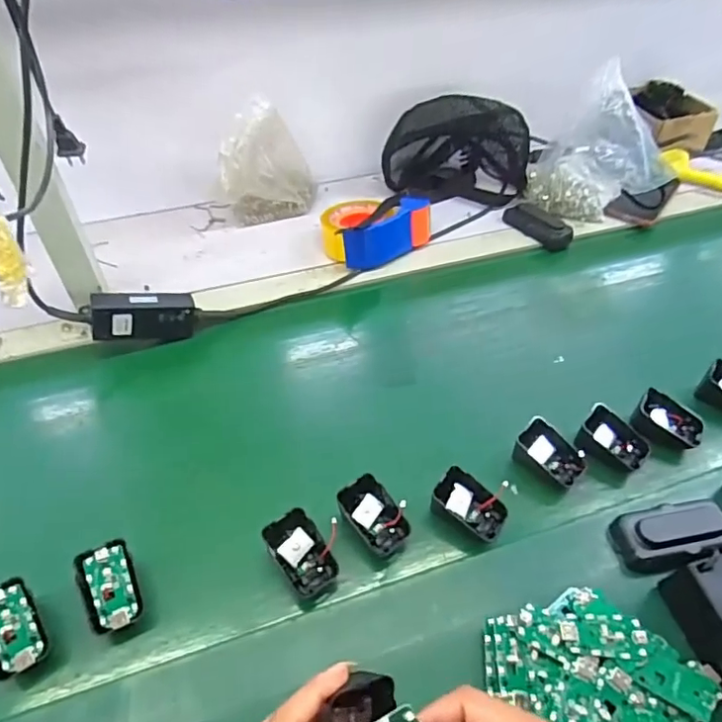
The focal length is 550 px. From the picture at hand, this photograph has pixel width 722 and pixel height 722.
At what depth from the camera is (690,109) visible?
98.6 cm

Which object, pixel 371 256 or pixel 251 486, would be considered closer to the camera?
pixel 251 486

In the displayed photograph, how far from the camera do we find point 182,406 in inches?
27.32

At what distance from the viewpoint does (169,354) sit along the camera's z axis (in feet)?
2.33

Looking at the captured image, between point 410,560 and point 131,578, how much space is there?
24.5cm

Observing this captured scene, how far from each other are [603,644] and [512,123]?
2.519ft

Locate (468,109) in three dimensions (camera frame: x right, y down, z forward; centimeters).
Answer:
(16.7, -39.2, 85.5)

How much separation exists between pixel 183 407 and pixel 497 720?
20.48 inches

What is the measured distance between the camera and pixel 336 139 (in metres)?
1.04

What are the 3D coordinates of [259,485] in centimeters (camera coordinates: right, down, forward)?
(-12.4, 15.2, 67.4)

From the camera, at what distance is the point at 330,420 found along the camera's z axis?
0.68 meters

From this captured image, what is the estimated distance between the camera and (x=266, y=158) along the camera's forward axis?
80.1 centimetres

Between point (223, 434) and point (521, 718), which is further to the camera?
point (223, 434)

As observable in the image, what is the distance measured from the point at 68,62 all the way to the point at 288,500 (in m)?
0.68

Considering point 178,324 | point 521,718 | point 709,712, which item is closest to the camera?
point 521,718

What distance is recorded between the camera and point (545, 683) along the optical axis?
1.380 ft

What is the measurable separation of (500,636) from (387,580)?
105mm

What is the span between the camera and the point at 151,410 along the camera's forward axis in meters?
0.69

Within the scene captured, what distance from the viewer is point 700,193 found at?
0.94m

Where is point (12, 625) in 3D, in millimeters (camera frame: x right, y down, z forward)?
(-277, 210, 436)

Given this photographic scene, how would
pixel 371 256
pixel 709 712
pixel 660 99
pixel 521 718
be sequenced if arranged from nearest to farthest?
pixel 521 718 → pixel 709 712 → pixel 371 256 → pixel 660 99

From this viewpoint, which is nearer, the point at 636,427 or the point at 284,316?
the point at 636,427

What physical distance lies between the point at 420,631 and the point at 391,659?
0.03 m
